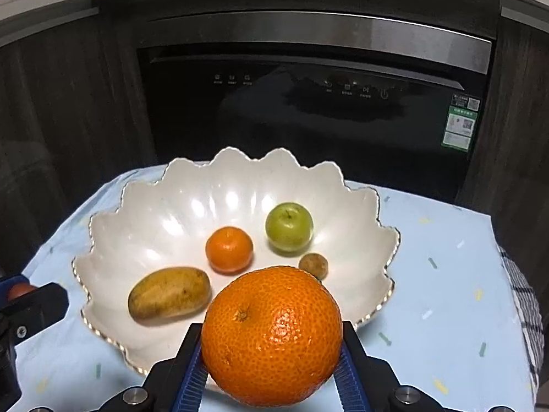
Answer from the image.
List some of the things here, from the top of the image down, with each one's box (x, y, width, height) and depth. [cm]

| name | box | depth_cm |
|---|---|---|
| black built-in oven | [138, 12, 353, 190] | 43.6 |
| white scalloped bowl | [73, 148, 327, 227] | 36.9 |
| green fruit | [265, 202, 49, 51] | 32.1 |
| small orange tangerine | [205, 226, 48, 48] | 31.2 |
| brown potato | [298, 253, 30, 29] | 30.6 |
| brown potato | [128, 267, 83, 55] | 27.0 |

